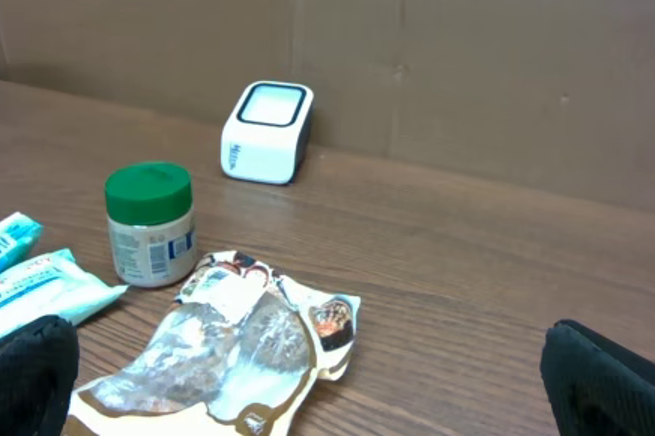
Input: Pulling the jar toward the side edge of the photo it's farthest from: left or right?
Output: right
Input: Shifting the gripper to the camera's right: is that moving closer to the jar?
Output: no
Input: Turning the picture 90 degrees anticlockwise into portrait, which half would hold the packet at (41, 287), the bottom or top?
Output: bottom
